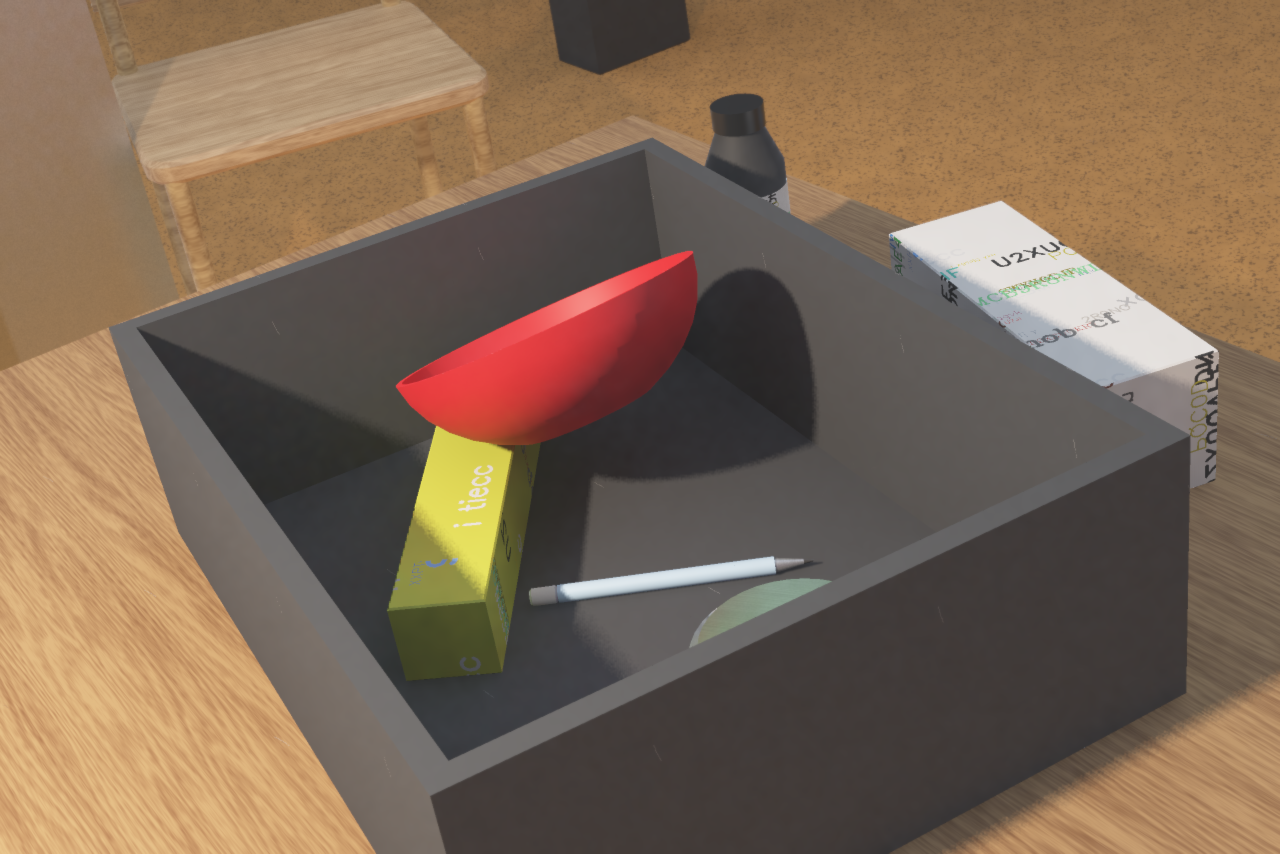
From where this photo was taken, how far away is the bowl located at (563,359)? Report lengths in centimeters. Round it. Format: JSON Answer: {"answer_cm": 76}
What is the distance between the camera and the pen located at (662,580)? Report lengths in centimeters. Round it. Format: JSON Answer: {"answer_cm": 79}
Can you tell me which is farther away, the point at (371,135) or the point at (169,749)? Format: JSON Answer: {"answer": "point at (371,135)"}
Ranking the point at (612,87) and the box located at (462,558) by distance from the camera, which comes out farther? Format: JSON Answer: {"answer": "point at (612,87)"}
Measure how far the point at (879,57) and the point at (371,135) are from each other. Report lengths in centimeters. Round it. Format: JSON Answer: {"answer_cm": 98}
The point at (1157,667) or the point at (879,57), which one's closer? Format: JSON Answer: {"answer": "point at (1157,667)"}
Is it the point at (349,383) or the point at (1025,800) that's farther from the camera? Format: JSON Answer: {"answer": "point at (349,383)"}
